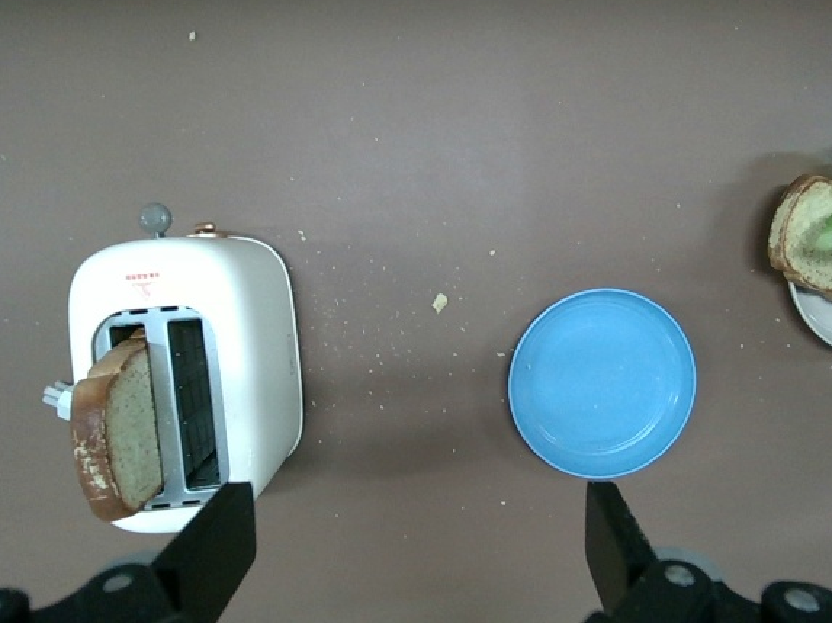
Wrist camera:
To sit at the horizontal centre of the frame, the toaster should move right.
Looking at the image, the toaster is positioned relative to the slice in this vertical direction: up.
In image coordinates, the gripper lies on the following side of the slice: right.
